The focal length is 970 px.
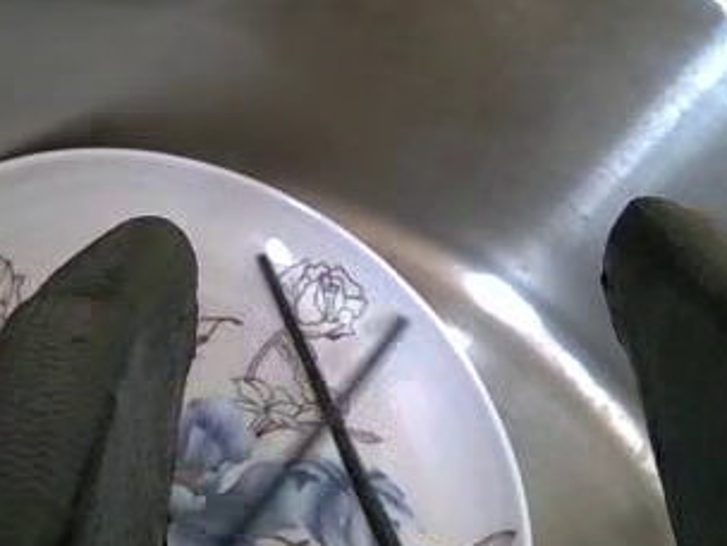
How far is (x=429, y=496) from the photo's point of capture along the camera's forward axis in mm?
299

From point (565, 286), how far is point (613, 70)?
3.18 inches

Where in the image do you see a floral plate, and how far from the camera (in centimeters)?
(477, 477), 30.4 centimeters

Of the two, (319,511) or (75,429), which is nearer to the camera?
(75,429)

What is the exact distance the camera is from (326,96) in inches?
12.92

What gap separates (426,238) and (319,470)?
0.341ft

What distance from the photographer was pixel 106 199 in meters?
0.287

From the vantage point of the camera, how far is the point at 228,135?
321 millimetres

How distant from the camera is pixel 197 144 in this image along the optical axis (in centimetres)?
31.8

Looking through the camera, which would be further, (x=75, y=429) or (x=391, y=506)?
(x=391, y=506)

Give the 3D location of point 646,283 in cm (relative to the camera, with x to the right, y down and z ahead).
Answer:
(2.7, 0.1, 9.5)

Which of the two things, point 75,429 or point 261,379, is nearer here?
point 75,429

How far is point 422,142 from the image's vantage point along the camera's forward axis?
1.132ft

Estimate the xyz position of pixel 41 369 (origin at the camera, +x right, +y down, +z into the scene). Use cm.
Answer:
(-2.3, 0.7, 6.8)

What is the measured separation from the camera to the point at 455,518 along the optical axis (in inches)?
11.61

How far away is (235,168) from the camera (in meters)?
0.329

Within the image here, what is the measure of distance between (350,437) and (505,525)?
5.2cm

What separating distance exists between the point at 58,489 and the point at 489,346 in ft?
1.008
